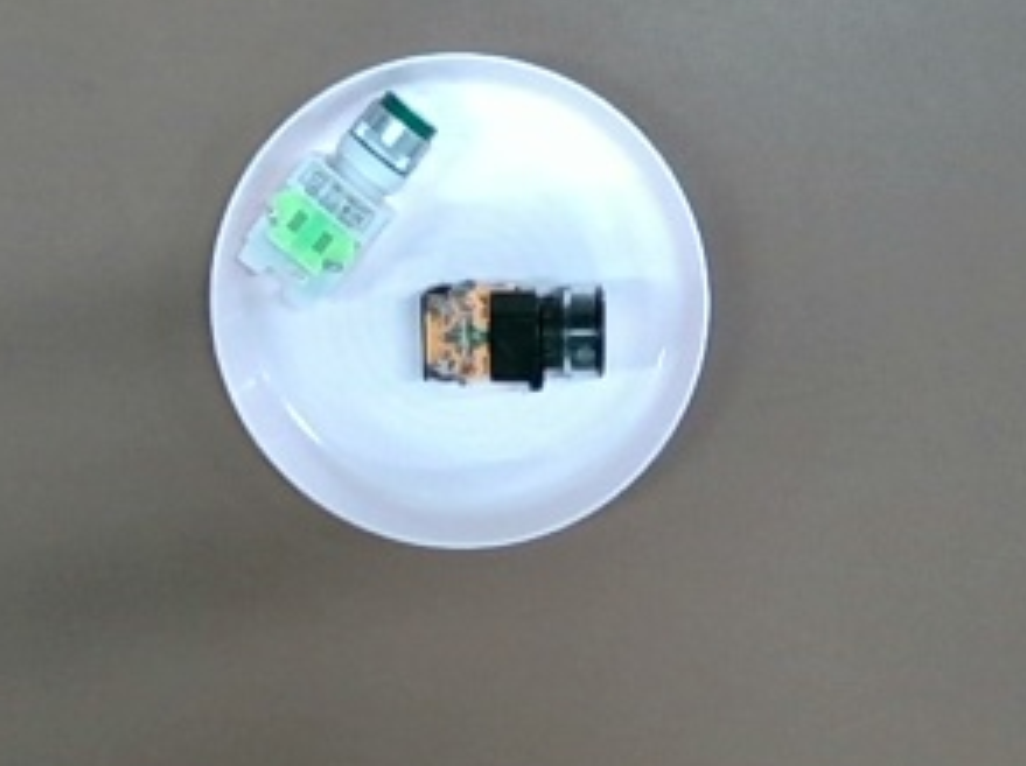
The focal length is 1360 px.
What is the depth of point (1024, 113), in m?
0.498
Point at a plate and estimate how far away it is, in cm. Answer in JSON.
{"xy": [537, 190], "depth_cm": 50.8}
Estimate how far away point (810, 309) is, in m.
0.514
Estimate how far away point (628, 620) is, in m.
0.537
